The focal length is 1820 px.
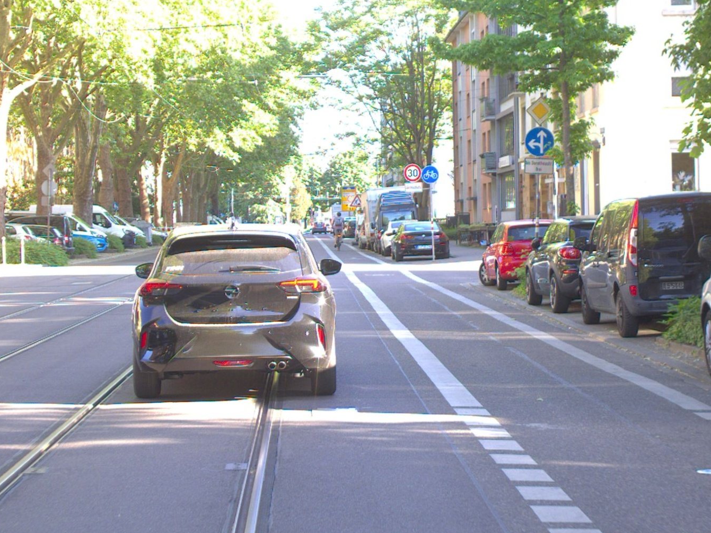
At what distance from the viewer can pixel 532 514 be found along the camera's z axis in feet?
30.8

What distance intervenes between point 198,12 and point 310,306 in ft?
172

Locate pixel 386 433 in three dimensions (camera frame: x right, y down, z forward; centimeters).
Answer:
(22, 116, 1273)

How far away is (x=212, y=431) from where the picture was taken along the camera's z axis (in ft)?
41.7

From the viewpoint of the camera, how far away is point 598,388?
53.7ft

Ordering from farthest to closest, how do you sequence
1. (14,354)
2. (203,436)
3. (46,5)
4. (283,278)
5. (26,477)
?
(46,5) → (14,354) → (283,278) → (203,436) → (26,477)

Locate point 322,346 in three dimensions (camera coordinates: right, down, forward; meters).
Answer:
(-0.26, 0.63, 14.35)

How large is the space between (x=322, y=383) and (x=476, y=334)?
30.4 feet

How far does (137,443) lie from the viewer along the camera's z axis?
12409 millimetres

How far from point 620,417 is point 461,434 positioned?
1887mm

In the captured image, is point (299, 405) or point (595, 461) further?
point (299, 405)

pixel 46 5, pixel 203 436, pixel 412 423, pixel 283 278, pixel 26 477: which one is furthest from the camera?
pixel 46 5

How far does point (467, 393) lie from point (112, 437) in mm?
4070

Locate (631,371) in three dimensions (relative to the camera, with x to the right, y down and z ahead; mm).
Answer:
(2768, 1044, 18285)

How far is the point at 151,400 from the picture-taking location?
14618 millimetres

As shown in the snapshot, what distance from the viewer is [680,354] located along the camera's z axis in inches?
797

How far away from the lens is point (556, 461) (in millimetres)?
11426

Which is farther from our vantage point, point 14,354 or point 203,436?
point 14,354

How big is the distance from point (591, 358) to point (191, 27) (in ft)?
158

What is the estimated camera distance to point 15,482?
10402 mm

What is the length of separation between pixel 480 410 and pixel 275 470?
373 cm

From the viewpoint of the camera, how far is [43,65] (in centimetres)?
7862

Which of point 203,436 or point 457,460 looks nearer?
point 457,460
